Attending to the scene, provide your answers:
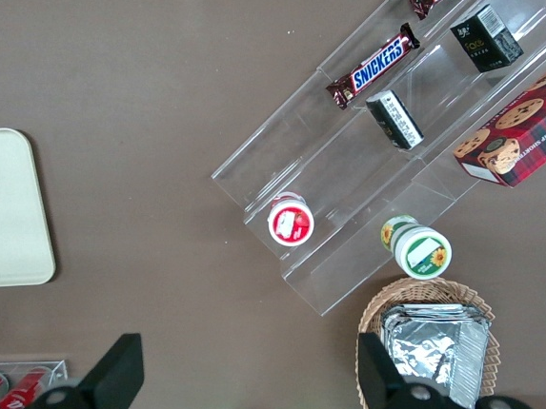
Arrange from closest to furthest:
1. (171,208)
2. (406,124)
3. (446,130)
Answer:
(406,124) < (446,130) < (171,208)

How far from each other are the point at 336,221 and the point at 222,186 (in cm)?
18.7

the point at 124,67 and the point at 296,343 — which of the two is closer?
the point at 124,67

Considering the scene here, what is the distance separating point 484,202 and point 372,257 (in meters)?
0.217

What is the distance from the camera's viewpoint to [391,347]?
0.593 metres

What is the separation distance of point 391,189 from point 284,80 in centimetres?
22.7

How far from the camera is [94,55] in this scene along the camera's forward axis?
54.6cm

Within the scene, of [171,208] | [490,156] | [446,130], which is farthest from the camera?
[171,208]

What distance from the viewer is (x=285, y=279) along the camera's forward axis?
0.597 meters

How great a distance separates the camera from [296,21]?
0.537 meters

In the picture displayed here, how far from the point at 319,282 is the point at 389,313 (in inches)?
5.00

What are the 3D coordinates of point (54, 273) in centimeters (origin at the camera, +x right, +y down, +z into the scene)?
(-35.6, 11.3, 62.4)

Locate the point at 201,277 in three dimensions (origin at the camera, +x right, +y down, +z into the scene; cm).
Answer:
(-11.8, 12.0, 62.4)

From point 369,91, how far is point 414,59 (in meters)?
0.081

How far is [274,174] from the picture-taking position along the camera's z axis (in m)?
0.588

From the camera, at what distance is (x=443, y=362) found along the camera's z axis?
22.49 inches

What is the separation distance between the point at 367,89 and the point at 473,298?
1.165ft

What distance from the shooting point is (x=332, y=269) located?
545mm

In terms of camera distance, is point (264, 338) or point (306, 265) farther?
point (264, 338)

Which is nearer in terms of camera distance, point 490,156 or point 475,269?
point 490,156

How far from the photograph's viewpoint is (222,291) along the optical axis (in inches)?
24.77

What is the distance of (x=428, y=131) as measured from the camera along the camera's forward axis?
56.0 centimetres

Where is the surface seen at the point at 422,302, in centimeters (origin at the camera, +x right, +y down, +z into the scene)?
(23.7, 15.6, 59.7)
